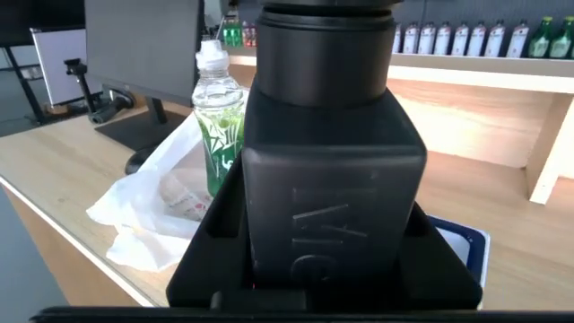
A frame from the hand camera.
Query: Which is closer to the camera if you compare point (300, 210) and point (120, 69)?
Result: point (300, 210)
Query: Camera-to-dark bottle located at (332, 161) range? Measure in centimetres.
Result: 5.5 centimetres
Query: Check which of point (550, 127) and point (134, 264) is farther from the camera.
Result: point (550, 127)
